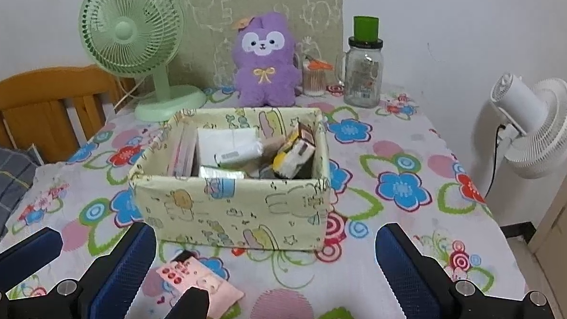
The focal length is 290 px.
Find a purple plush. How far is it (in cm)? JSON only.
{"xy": [268, 75], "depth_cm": 58.9}
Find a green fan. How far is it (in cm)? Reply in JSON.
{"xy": [131, 15], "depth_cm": 44.8}
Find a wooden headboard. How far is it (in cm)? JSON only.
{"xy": [30, 99], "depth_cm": 77.5}
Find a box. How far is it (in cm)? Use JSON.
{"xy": [247, 213], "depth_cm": 27.3}
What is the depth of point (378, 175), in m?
0.401
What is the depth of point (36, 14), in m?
0.647
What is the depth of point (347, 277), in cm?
26.7
